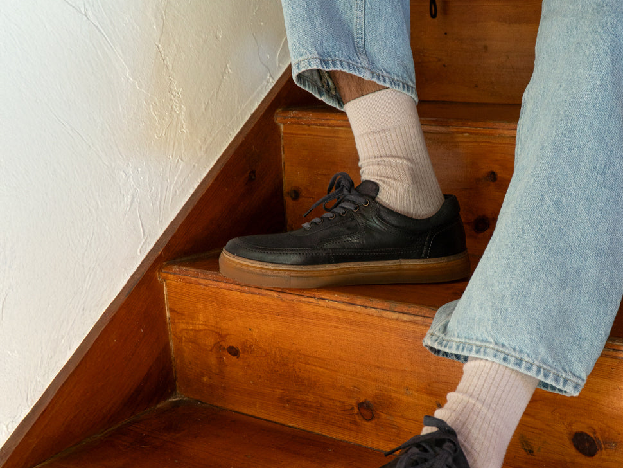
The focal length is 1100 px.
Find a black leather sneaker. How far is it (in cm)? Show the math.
Pixel: (353, 245)
Edges: (219, 256), (465, 235)
Size in the image = √((465 - 219)² + (256 - 235)²) = 247 px
True size ≈ 31.7 cm
Depth = focal length · true size / size in the image = 1100 · 31.7 / 247 = 141.2 cm
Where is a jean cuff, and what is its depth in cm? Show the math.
Pixel: (494, 353)
Edges: (428, 330), (580, 389)
Size in the image = √((580 - 428)² + (389 - 330)²) = 163 px
True size ≈ 16.1 cm
Depth = focal length · true size / size in the image = 1100 · 16.1 / 163 = 108.7 cm
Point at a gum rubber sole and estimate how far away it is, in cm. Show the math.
Pixel: (344, 271)
Edges: (221, 271), (470, 270)
Size in the image = √((470 - 221)² + (271 - 270)²) = 249 px
True size ≈ 31.9 cm
Depth = focal length · true size / size in the image = 1100 · 31.9 / 249 = 140.9 cm
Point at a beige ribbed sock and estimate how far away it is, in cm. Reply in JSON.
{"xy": [487, 416], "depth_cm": 110.8}
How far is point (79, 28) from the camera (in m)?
1.36
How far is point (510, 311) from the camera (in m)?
1.08
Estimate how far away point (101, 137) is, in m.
1.41
